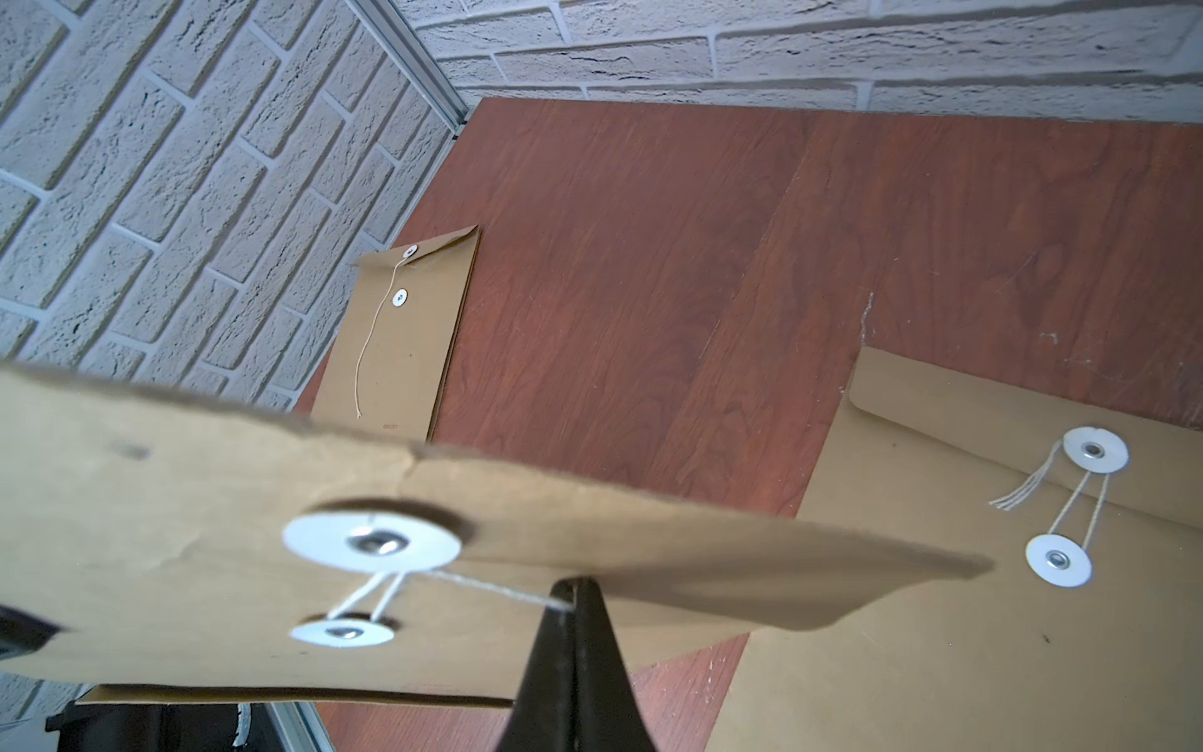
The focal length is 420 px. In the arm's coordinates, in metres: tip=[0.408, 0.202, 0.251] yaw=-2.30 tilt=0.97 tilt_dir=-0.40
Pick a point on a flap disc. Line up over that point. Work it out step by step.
Flap disc: pixel (373, 540)
Going straight down, the gripper lands at: (623, 603)
Gap right in the image ≈ -0.017 m
Gap up in the image ≈ 0.012 m
Image right, in the arm's axes = (cos(yaw), sin(yaw)) = (cos(-2.30), sin(-2.30)) = (-0.666, -0.746)
Image up, in the arm's axes = (-sin(yaw), cos(yaw)) = (0.746, -0.666)
Move = gap right × image right + gap up × image up = -0.017 × (-0.666, -0.746) + 0.012 × (0.746, -0.666) = (0.020, 0.005) m
New position = tip + move = (0.408, 0.202) + (0.020, 0.005) = (0.428, 0.207) m
Distance to move = √(0.020² + 0.005²) = 0.021 m
Lined up already (within 0.02 m)? 0.021 ≥ 0.02, so no
